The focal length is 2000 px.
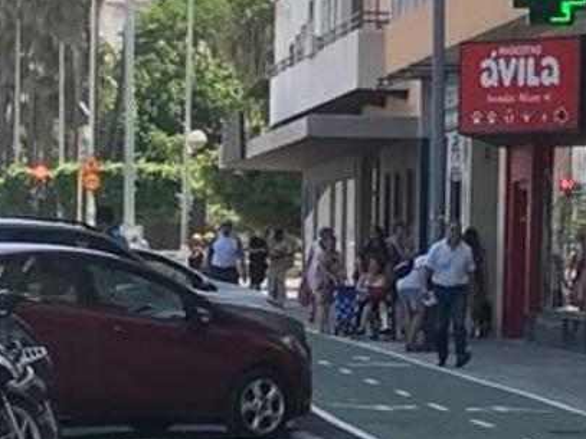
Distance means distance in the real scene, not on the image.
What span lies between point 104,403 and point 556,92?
13540mm

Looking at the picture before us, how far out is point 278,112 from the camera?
49761mm

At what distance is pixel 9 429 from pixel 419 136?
24683 millimetres

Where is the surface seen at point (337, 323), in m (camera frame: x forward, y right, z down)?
(32.67, 0.73, 1.68)

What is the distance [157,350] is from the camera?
616 inches

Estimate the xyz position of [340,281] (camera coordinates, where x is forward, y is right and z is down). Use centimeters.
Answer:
(3373, 80, 104)

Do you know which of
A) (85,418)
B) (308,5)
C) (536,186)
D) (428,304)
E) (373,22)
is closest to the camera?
(85,418)

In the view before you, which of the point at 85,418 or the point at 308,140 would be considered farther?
the point at 308,140

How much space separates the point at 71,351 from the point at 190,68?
6033 centimetres

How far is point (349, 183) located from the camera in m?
49.5

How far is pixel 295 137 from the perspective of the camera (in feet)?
138

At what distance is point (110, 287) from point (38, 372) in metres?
1.36

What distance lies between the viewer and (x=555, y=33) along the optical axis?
92.5 ft

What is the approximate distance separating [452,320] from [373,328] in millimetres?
6656

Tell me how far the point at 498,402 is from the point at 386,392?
4.62ft

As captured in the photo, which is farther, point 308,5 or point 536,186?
point 308,5

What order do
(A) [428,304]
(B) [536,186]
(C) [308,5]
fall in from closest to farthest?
(A) [428,304] → (B) [536,186] → (C) [308,5]

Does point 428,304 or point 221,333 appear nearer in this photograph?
point 221,333

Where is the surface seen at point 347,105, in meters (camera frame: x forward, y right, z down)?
(43.41, 1.19, -2.47)

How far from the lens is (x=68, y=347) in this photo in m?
15.2

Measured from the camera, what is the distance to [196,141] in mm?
77300

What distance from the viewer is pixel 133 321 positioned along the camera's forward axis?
15.6m

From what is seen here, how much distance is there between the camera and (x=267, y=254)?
39.3m
